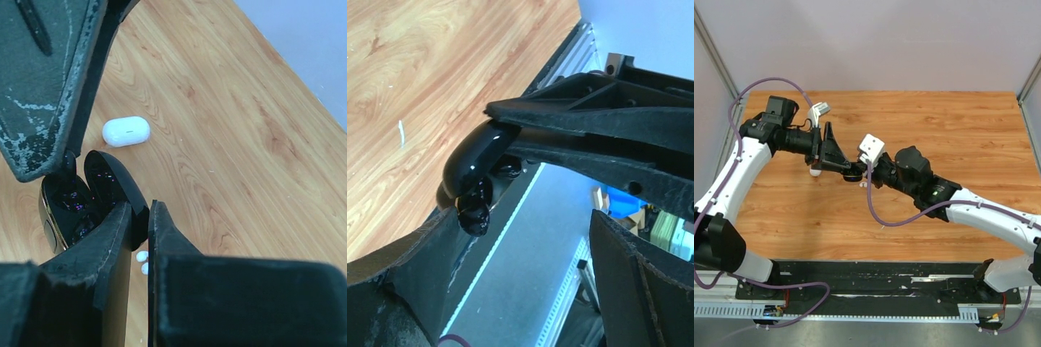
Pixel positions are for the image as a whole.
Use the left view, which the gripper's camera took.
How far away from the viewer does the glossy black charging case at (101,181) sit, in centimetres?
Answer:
14.6 centimetres from the camera.
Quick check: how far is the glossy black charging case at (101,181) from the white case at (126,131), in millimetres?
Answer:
It's about 279 millimetres.
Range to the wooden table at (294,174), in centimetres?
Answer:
I'd estimate 50.5 centimetres.
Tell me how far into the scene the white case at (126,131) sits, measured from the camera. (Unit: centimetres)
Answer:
The camera is 41.6 centimetres from the white case at (126,131).
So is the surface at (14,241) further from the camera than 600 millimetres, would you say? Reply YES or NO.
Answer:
NO
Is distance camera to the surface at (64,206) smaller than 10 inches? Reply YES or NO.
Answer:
YES
